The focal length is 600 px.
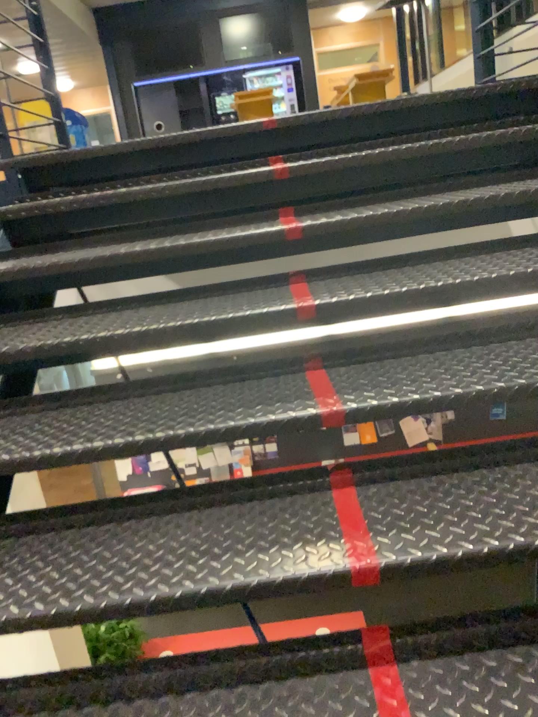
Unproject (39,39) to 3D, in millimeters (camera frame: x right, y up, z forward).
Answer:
(-1208, 1647, 3168)

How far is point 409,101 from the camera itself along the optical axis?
7.36 ft

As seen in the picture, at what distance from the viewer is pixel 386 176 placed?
2.04 m

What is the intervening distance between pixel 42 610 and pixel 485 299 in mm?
1216

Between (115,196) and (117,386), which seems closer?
(117,386)

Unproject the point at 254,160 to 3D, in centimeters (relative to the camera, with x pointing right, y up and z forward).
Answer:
(-5, 70, 220)

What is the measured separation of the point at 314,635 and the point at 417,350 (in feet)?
2.39

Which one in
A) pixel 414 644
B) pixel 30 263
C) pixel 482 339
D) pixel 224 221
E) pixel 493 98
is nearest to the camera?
pixel 414 644

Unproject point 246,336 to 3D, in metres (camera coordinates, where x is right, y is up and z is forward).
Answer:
(-0.06, 0.04, 1.57)

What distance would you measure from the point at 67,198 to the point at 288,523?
142cm

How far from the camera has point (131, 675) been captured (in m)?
1.06

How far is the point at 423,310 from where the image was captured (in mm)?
1533

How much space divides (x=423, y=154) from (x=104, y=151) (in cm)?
119

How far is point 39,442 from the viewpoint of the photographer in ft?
4.39

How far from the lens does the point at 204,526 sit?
1199mm

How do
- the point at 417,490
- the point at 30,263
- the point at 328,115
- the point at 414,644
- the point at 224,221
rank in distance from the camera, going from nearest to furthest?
the point at 414,644
the point at 417,490
the point at 30,263
the point at 224,221
the point at 328,115

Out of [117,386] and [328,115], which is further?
[328,115]

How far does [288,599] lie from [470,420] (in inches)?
20.7

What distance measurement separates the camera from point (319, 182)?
6.76 ft

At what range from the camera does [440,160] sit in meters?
2.09

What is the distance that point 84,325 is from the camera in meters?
1.61

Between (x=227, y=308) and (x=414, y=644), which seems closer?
(x=414, y=644)

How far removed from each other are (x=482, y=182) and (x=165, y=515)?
146 cm
